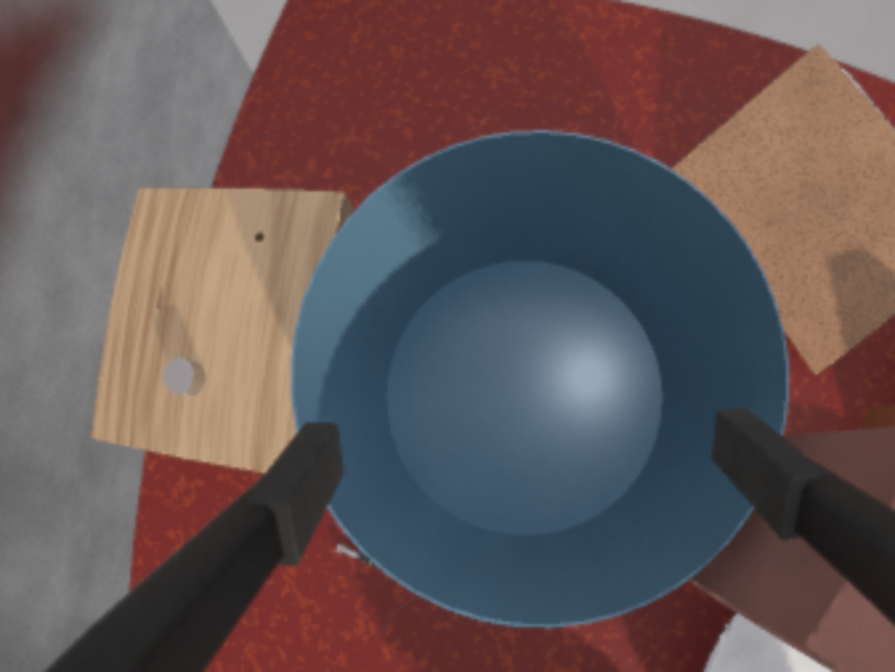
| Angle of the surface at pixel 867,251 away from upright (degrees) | 57 deg |
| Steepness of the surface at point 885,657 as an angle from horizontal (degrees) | 0 deg |
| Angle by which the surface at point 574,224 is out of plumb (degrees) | 6 deg |
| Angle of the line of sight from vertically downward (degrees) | 11 deg |
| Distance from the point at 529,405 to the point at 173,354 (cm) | 18.8 cm |
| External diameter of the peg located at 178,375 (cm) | 1.6 cm |
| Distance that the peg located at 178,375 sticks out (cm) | 1.2 cm |
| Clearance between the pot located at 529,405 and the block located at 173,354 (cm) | 1.0 cm |
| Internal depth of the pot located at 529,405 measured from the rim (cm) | 12.6 cm |
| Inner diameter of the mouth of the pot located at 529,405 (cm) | 17.8 cm |
